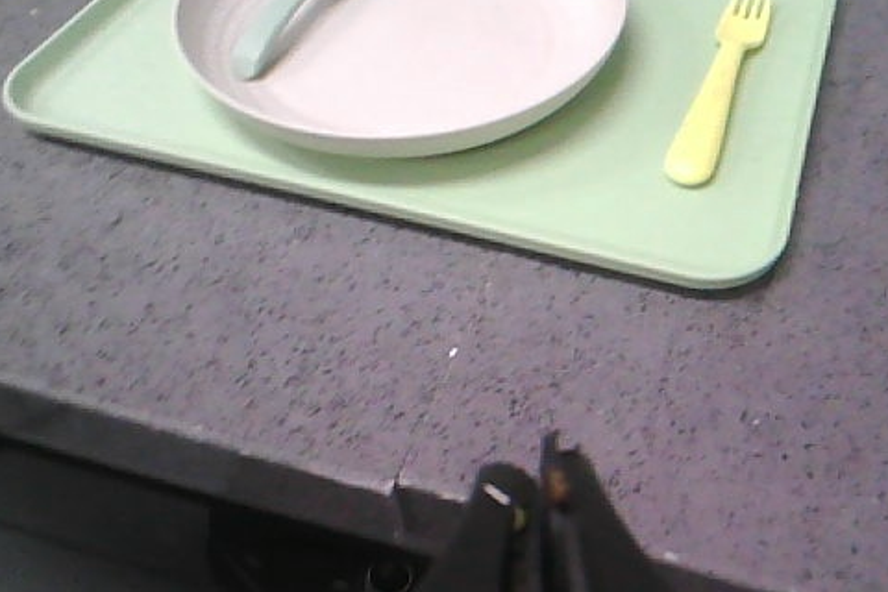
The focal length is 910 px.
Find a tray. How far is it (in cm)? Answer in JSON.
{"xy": [572, 189], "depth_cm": 40.4}
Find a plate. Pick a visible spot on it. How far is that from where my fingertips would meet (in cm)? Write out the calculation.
Where the fingertips would meet: at (543, 530), depth ≈ 11.7 cm
Plate: at (491, 13), depth ≈ 49.2 cm
Ahead = object depth - fingertip depth = 49.2 - 11.7 = 37.5 cm
Right of the fingertips ≈ -1.8 cm
Down from the fingertips ≈ -17.5 cm
Distance = sqrt(ahead^2 + right^2 + down^2) = sqrt(37.5^2 + (-1.8)^2 + (-17.5)^2) = 41.4 cm
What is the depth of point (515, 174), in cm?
41.1
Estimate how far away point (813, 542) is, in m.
0.297
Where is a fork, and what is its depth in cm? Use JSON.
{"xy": [696, 148], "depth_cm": 41.6}
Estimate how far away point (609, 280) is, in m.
0.373
